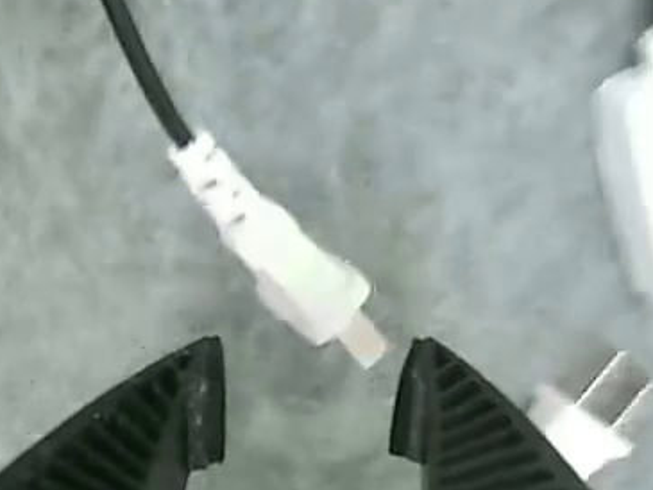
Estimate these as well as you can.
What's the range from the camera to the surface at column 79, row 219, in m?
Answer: 0.156m
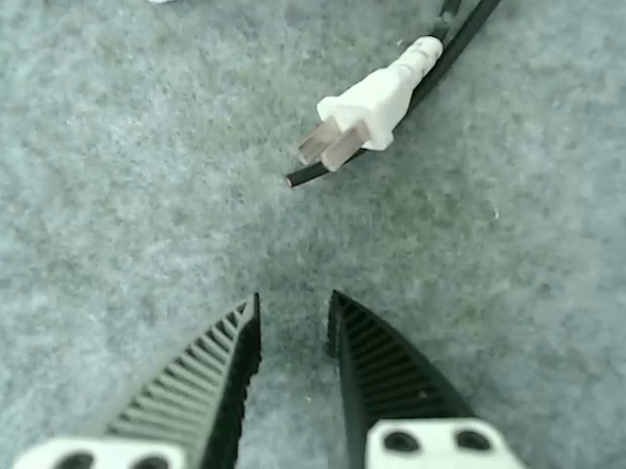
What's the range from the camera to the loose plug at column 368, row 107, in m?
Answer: 0.104m
